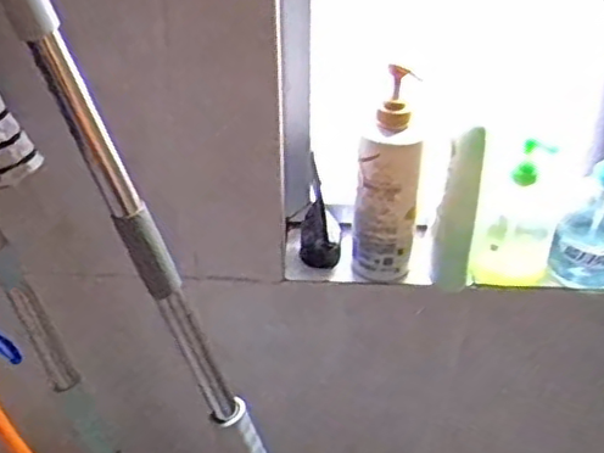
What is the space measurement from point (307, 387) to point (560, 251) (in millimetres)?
344

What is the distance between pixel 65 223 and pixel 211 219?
0.478ft

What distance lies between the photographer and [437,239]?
824mm

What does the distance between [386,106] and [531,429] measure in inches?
19.00

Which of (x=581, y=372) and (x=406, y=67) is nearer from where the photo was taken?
(x=406, y=67)

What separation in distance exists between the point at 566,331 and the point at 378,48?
40.3cm

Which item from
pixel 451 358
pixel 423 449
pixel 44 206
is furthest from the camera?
pixel 423 449

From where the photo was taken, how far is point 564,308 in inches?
32.18

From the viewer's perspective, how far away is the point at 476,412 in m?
0.92

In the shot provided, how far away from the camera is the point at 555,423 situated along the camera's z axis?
0.92 metres

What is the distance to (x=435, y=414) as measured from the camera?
92.8 centimetres

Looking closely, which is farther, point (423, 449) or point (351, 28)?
point (423, 449)

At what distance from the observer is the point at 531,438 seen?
938 mm

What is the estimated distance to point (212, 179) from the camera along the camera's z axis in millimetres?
752

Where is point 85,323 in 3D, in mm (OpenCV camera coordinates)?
(-235, 105, 806)

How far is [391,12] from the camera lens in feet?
1.92

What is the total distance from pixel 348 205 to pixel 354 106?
0.468 ft

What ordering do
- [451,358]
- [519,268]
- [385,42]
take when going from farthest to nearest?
[451,358], [519,268], [385,42]

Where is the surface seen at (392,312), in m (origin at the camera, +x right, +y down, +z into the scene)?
(0.101, 0.096, 0.828)

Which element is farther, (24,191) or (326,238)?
(326,238)

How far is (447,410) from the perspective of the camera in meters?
0.92

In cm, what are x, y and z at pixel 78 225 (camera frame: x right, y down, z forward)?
(-22.0, -0.1, 73.2)

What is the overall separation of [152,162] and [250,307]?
20.8 cm
